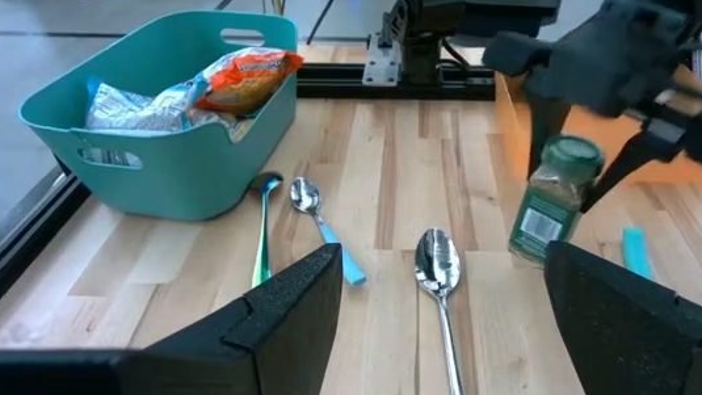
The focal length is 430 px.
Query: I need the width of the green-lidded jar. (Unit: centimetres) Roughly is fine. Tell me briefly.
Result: Just about 4 cm.
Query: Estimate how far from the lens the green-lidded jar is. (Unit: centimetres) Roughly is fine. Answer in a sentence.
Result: That's 32 cm.
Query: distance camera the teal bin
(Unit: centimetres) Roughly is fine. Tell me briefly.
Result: About 39 cm from the camera.
